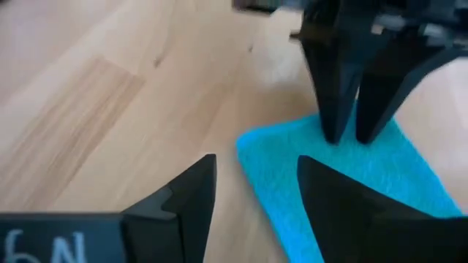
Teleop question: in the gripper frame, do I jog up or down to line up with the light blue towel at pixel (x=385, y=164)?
down
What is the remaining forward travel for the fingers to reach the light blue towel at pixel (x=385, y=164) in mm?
55mm
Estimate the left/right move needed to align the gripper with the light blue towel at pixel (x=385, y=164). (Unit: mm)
right by 98mm
